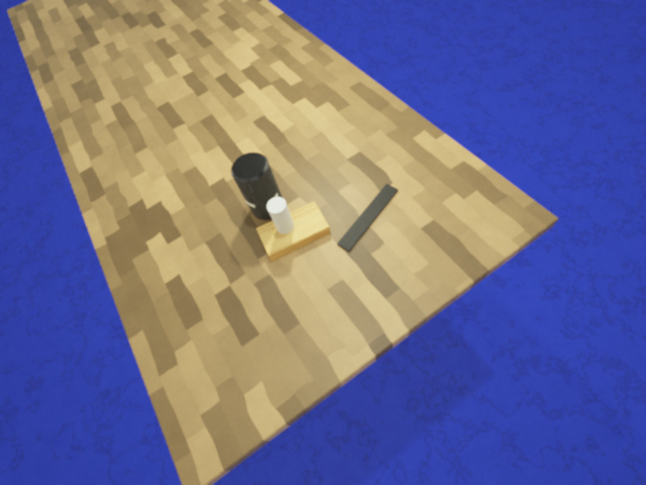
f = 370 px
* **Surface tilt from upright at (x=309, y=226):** 90 deg
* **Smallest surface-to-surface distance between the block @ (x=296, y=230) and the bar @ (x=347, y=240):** 1.0 in
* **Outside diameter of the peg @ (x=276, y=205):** 1.3 in
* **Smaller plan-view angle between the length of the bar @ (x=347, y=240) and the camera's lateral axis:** 52 deg
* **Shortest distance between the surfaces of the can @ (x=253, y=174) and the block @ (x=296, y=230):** 0.7 in
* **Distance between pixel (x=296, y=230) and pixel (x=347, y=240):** 3.7 in
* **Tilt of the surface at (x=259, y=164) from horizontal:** 2 deg
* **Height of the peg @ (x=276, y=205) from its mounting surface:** 2.6 in
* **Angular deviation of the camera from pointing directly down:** 31 deg
